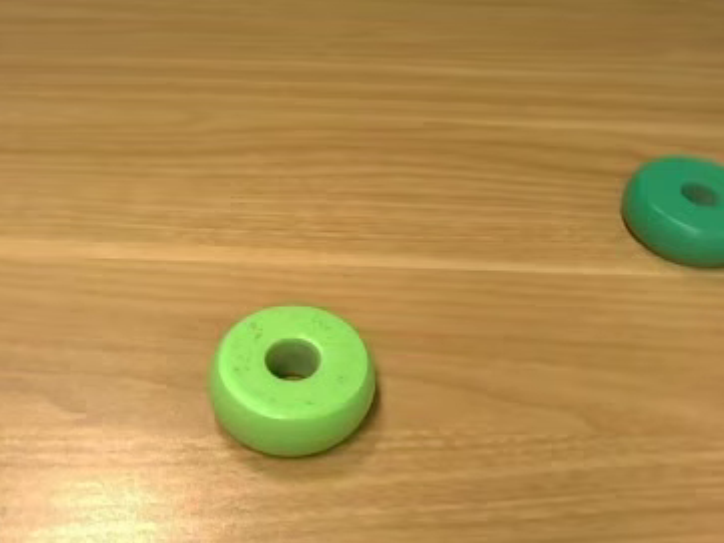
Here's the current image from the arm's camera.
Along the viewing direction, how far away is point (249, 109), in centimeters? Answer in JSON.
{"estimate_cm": 38.5}

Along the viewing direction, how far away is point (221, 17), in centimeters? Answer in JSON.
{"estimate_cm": 45.5}

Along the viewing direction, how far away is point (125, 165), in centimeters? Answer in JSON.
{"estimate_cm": 34.4}

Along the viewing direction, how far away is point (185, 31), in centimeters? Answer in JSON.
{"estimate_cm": 43.9}

